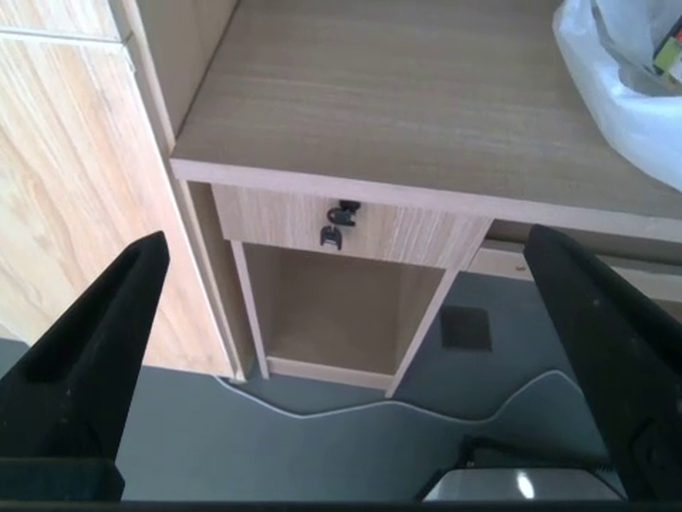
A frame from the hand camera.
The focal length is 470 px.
Distance of the dark handle at <341, 218> relative to the point at <672, 239>, in inches? A rough figure will do. Leave out the unit.
12
What distance is there between the point at <527, 108> and the point at <276, 418>, in inches? A rough figure will do. Leave out the unit.
31
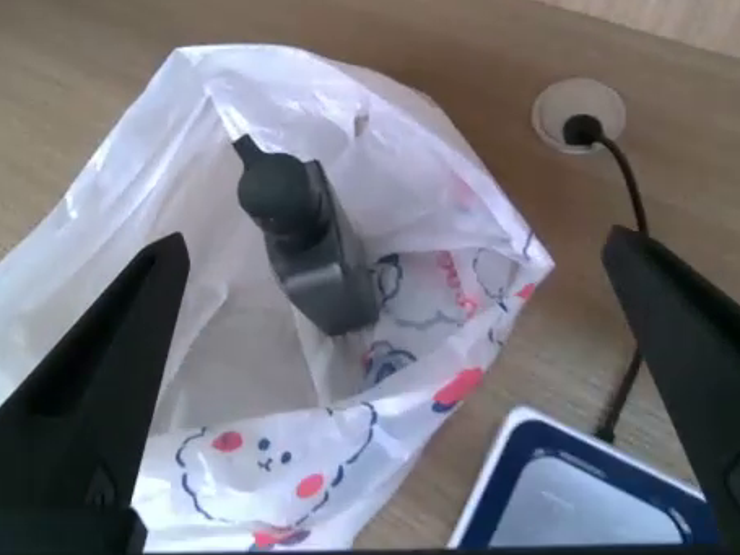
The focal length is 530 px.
Distance of the black pump bottle at <306, 251> relative to the bag at <239, 456>, in inches? A rough figure will do. Leave out the unit.
4
What distance is there between the point at <12, 135> and the point at <78, 207>, in inches? A rough figure will do. Leave out the unit.
8
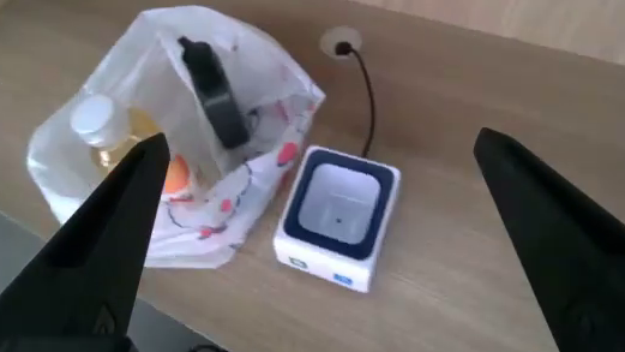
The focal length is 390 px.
Distance of the bag at <221, 204> relative to the scanner at <336, 214>, in inches? A rough figure will do. Leave out the unit.
4
What distance is there between the point at <610, 93> and the point at <288, 136>, in inches? A rough figure will do. Leave out the unit.
15
